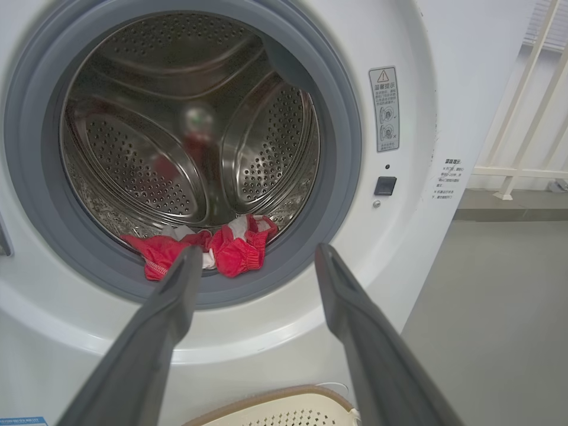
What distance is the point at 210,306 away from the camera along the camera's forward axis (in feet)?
1.17

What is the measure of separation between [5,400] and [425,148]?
59.9 cm

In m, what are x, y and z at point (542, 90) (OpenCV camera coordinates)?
(1.231, -0.586, 1.449)

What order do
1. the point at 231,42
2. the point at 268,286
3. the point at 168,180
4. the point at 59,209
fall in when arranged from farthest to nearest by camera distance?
1. the point at 168,180
2. the point at 231,42
3. the point at 268,286
4. the point at 59,209

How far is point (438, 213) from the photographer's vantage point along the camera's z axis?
0.36 m

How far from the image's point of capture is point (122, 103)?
55.0 centimetres

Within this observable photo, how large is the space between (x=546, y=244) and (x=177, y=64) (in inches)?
66.89

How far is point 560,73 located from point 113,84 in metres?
1.82

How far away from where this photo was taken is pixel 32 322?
28.2cm

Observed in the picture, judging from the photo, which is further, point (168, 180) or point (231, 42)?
point (168, 180)

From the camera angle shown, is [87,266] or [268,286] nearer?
[87,266]

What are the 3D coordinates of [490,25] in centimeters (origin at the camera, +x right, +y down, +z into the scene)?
(18.6, -17.0, 27.5)

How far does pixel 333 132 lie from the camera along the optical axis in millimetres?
302

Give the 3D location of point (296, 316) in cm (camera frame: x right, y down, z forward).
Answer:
(1.8, 14.7, 40.1)

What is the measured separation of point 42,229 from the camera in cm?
25.6

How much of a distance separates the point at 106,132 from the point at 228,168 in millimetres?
265

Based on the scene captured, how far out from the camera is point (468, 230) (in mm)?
1451

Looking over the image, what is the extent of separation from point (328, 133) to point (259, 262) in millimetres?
180

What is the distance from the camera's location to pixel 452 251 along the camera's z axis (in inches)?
49.22

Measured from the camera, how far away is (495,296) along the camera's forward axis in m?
0.99

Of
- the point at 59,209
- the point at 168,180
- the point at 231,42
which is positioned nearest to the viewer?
the point at 59,209

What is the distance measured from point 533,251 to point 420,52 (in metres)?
1.45

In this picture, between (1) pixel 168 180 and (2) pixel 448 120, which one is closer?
(2) pixel 448 120
